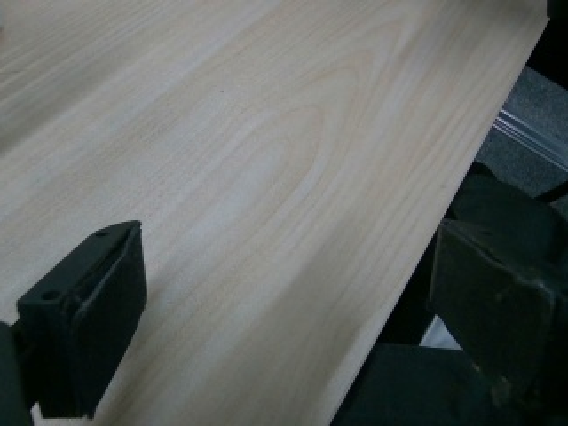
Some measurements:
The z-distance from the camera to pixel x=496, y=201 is 27.0 centimetres.
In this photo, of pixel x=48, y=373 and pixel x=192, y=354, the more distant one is pixel x=192, y=354.
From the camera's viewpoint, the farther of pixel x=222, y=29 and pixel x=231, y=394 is pixel x=222, y=29.
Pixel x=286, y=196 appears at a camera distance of 13.4 centimetres.
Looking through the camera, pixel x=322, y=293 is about 12.2 centimetres away.
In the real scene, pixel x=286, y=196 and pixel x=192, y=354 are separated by 6.0 centimetres, point to point.
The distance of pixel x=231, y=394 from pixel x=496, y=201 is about 23.6 centimetres.
